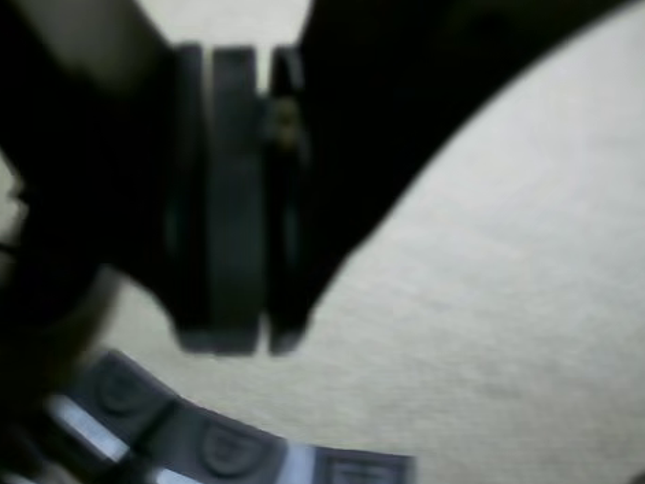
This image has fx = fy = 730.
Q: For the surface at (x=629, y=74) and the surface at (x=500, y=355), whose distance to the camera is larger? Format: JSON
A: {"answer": "surface at (x=629, y=74)"}
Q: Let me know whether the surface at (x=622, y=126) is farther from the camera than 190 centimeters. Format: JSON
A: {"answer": false}
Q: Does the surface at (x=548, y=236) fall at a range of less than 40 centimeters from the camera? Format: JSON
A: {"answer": false}
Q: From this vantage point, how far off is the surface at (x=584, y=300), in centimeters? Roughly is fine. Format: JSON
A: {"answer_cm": 70}
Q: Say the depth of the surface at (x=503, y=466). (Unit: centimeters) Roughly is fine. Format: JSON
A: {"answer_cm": 63}
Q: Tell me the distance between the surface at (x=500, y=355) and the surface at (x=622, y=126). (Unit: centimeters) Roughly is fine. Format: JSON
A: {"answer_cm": 28}
